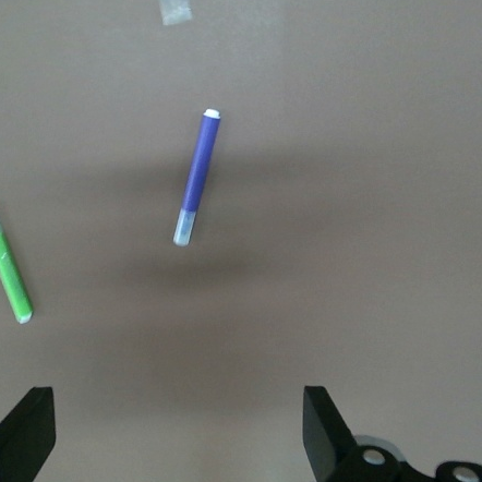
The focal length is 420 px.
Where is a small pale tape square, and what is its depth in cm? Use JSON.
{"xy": [175, 8], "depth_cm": 35.8}
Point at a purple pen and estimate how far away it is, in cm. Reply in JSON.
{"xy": [211, 117], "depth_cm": 38.1}
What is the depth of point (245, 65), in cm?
37.3
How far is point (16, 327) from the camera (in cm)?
46.1
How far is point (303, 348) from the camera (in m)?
0.467
